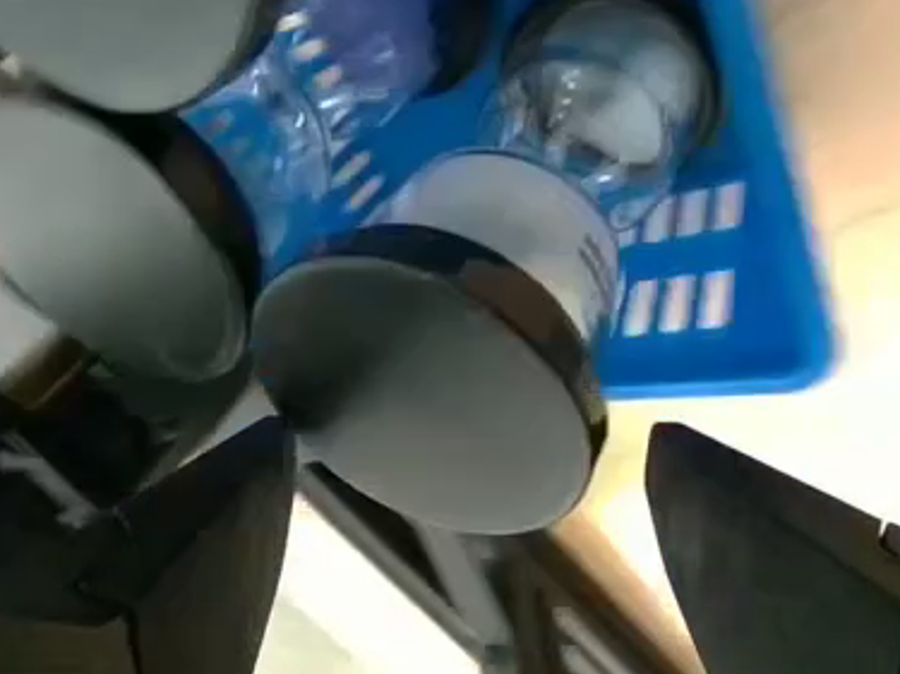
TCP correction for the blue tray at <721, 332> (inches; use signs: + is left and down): (-2, +0)
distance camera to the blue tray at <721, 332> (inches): 5
